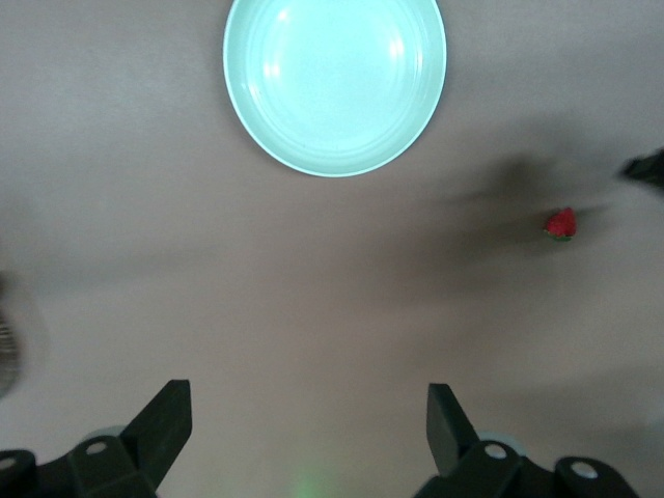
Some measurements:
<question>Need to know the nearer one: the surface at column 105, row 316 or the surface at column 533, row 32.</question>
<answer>Weighing the surface at column 105, row 316 against the surface at column 533, row 32 for camera distance, the nearer is the surface at column 533, row 32.</answer>
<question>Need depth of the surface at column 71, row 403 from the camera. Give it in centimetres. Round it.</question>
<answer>In camera coordinates, the surface at column 71, row 403 has a depth of 52 centimeters.</answer>
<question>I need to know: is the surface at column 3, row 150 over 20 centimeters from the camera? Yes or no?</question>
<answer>Yes.</answer>
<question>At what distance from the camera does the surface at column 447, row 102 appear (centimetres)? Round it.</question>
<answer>The estimated depth of the surface at column 447, row 102 from the camera is 40 centimeters.</answer>
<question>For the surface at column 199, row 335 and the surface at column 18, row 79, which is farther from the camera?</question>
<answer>Comparing how far the surface at column 199, row 335 and the surface at column 18, row 79 are from the camera, the farther is the surface at column 199, row 335.</answer>
